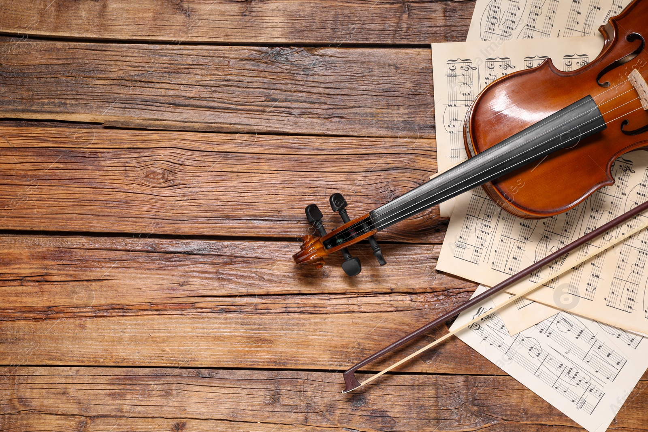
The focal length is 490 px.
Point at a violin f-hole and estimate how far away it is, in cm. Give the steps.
Location: (622, 59)
Endpoints: (598, 84), (643, 36)
Span in pixels = √((643 − 598)² + (84 − 36)²) = 66 px
True span ≈ 7.2 cm
Depth = focal length × true span / span in pixels = 490 × 7.2 / 66 = 53.5 cm
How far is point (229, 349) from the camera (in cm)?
60.2
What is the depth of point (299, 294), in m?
0.61
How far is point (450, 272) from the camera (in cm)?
60.4
